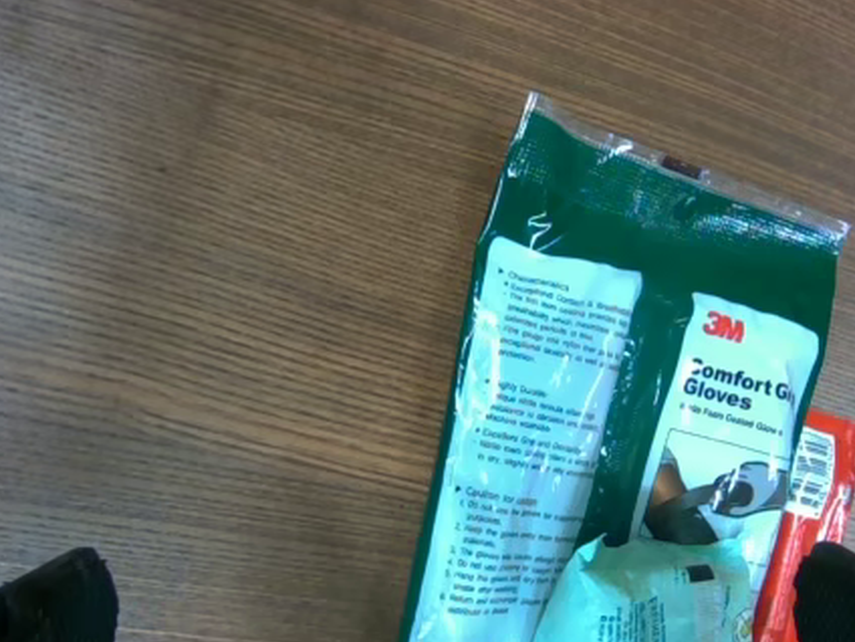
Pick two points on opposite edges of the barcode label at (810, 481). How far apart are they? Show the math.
Actual span ≈ 3.1 cm
Edge pixels: (805, 516), (819, 432)
Span in the image = √((819 - 805)² + (516 - 432)²) = 85 px
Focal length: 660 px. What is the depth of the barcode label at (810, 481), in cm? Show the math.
Depth = focal length × actual span / span in the image = 660 × 3.1 / 85 = 24.1 cm
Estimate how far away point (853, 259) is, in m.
0.251
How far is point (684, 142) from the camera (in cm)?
23.1
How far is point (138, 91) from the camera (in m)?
0.184
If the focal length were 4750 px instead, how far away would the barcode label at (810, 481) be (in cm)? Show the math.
Depth = focal length × actual span / span in the image = 4750 × 3.1 / 85 = 173.2 cm
